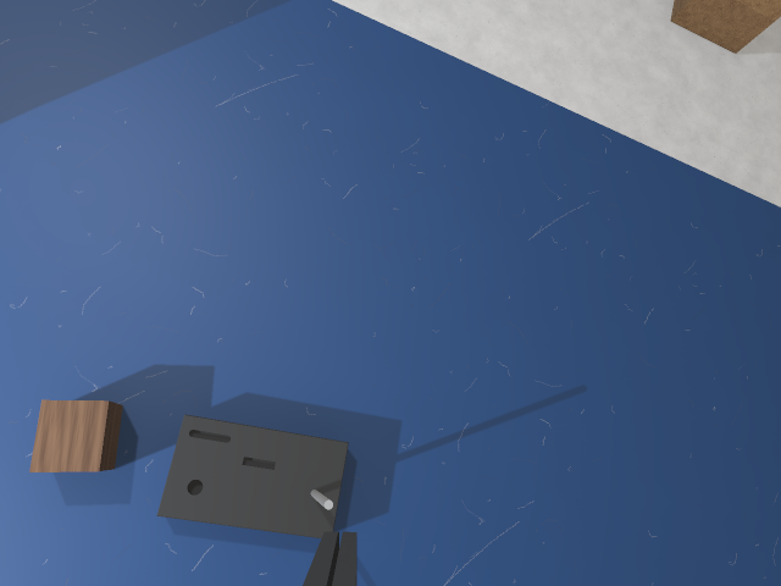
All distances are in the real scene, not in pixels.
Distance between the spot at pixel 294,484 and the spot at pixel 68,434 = 4.8 inches
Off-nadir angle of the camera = 21°
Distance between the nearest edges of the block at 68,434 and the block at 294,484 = 1.3 inches
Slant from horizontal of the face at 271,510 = 0°
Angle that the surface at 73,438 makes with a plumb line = 90°
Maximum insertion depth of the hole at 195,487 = 0.2 inches
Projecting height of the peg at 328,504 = 2.7 inches
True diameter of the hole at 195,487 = 0.3 inches
